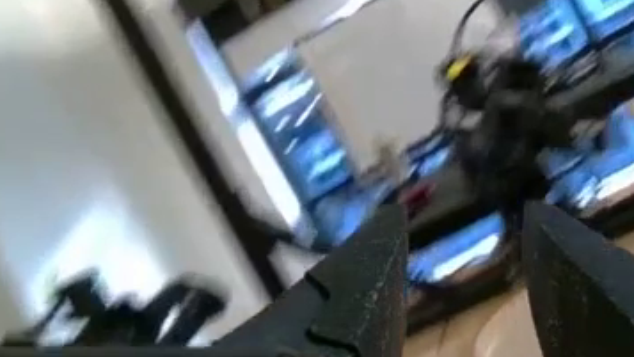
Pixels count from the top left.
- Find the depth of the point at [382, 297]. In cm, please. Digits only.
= 7.2
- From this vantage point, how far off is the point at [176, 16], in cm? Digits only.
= 341.1
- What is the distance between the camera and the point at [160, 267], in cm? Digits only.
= 311.2
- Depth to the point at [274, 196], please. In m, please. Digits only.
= 3.582
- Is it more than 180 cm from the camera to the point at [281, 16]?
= Yep.
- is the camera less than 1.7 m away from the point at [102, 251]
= Nope.
